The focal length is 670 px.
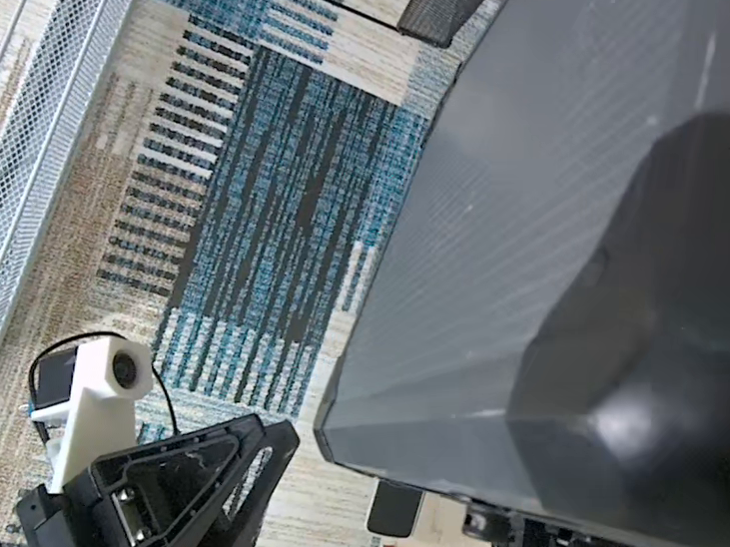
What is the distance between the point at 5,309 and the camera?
0.682 metres

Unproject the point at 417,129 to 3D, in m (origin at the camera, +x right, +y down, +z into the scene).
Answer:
(0.062, -0.146, 0.749)

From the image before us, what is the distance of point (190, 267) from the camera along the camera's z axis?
0.731 m

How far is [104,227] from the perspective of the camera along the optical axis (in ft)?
2.372

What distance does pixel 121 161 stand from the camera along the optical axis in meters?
0.722

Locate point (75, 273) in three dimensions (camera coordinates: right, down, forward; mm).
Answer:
(-245, 0, 722)

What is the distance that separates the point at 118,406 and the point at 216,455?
8.6 centimetres

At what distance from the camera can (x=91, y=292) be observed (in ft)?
2.374

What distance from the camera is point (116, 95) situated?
0.720 metres

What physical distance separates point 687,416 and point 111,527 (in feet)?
1.172

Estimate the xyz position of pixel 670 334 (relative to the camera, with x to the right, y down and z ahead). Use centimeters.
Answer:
(3.6, 0.7, 7.3)

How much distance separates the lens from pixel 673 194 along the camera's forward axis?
8.3 cm

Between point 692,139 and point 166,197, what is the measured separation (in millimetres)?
680

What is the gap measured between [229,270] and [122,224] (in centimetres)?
9.7

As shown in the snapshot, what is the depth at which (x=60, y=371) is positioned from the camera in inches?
17.74

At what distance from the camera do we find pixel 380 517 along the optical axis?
570 millimetres
